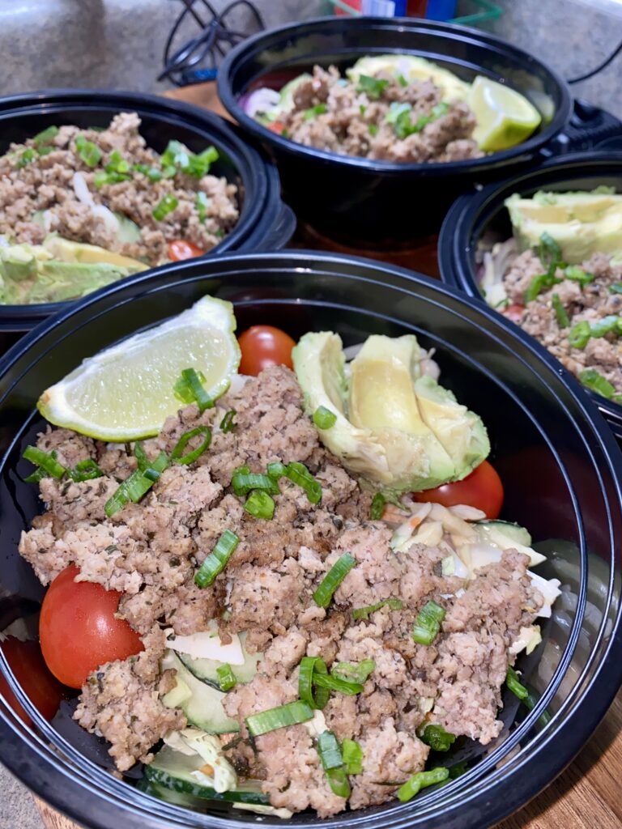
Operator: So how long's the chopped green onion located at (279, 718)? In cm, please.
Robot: roughly 1.5 cm
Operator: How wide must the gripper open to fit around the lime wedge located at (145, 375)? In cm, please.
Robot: roughly 2.5 cm
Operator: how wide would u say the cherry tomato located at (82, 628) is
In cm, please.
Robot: roughly 2.5 cm
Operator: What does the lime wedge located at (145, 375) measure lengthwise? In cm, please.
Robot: roughly 5.8 cm
